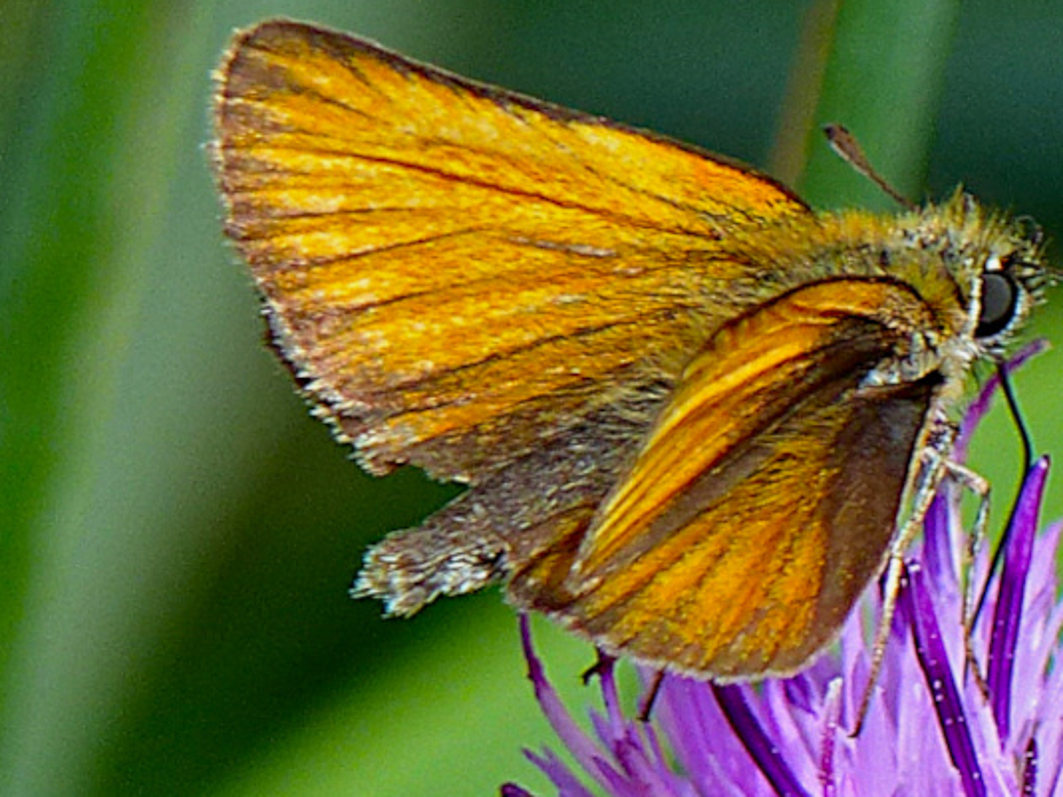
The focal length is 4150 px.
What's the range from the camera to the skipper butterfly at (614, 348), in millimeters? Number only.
81
